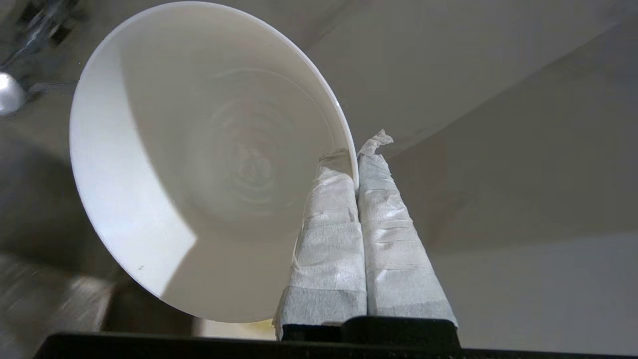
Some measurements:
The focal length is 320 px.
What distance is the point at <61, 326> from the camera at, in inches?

About 17.8 inches.

